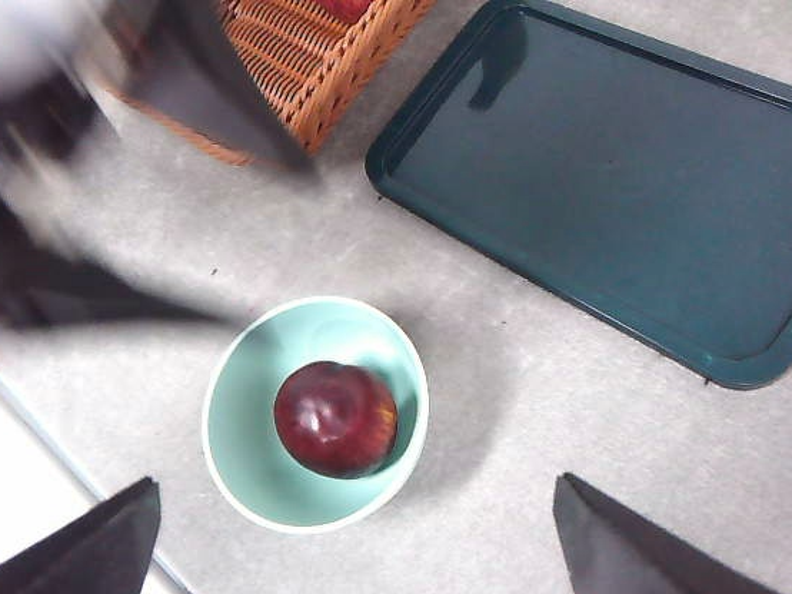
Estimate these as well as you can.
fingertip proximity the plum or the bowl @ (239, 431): the plum
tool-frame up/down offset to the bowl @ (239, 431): down 3.8 inches
